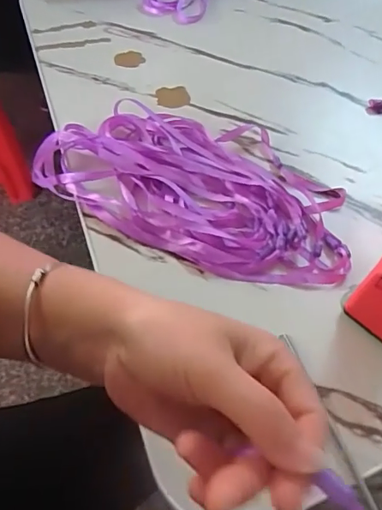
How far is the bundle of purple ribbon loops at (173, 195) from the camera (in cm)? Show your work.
Edge pixels: (47, 138), (352, 266)
Actual span ≈ 34.0 cm
Span in pixels = √((352 - 47)² + (266 - 138)²) = 331 px
Focal length ≈ 480 px
Distance = focal length × actual span / span in pixels = 480 × 34.0 / 331 = 49.3 cm
